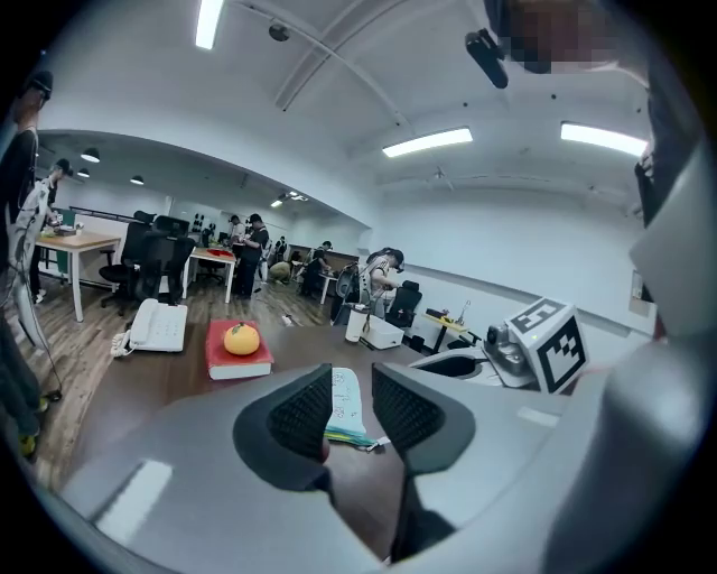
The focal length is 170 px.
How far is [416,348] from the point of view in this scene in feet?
9.114

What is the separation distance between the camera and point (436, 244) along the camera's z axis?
2959mm

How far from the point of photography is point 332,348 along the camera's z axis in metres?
0.704

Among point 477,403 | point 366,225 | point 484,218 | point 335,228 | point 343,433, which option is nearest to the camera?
point 477,403

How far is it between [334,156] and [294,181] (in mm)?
1033

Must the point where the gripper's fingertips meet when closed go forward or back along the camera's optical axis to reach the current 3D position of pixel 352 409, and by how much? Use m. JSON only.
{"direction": "forward", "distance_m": 0.230}

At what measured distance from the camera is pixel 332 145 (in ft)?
9.091

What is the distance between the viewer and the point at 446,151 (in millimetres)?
2058

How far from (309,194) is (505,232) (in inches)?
135.53

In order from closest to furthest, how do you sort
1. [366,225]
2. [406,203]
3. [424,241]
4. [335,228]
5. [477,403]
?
[477,403] → [424,241] → [406,203] → [366,225] → [335,228]

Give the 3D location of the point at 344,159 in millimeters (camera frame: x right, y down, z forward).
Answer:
(-172, -2589, 3047)

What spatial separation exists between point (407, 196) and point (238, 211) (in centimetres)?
519.9

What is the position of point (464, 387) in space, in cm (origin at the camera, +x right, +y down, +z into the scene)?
(4.7, 4.3, 5.6)

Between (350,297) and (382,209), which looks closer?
(350,297)

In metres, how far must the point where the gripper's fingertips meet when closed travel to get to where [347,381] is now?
0.362

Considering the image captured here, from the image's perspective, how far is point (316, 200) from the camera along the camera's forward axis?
3.054 m

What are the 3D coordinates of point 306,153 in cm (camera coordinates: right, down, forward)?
(-83.9, -237.3, 254.6)

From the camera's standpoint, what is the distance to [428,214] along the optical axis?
311.3 centimetres

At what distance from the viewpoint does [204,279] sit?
319.7 cm

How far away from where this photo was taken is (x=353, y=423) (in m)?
0.308

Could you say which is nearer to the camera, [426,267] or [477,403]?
[477,403]

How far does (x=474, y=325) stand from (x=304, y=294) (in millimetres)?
4243

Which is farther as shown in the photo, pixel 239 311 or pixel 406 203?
pixel 406 203

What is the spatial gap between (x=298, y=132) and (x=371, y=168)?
5.659ft

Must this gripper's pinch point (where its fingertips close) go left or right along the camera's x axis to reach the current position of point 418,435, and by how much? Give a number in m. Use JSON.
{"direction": "right", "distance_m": 0.021}

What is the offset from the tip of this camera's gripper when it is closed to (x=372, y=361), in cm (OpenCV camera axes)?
(7.6, 27.8, 56.7)

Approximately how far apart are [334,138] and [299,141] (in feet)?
2.468
